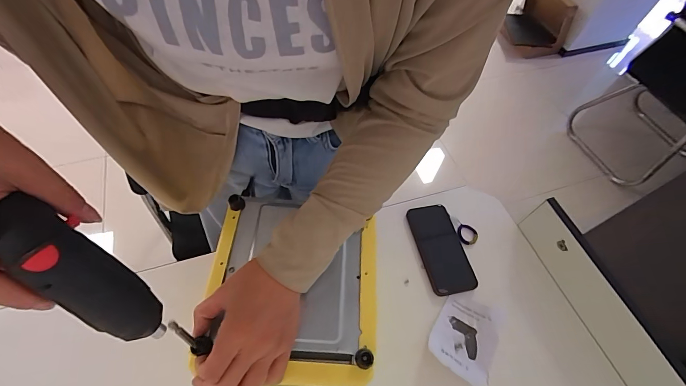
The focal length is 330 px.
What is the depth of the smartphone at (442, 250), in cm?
57.5
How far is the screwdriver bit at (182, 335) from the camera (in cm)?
30.6
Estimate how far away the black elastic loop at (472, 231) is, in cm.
60.3
